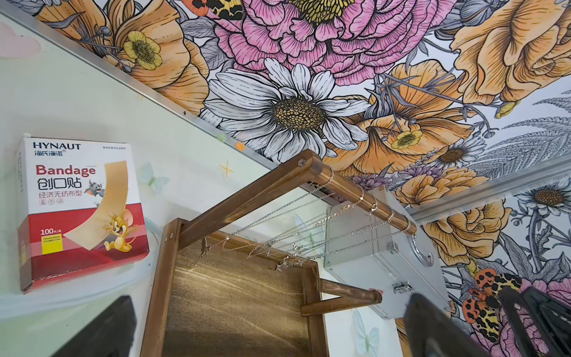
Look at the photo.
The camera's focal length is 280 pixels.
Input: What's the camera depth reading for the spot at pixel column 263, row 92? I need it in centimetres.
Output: Somewhere near 48.7 centimetres.
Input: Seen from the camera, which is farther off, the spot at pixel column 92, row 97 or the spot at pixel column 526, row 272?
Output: I'd go with the spot at pixel column 526, row 272.
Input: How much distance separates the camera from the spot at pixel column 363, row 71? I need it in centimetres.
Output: The spot at pixel column 363, row 71 sits about 46.6 centimetres away.
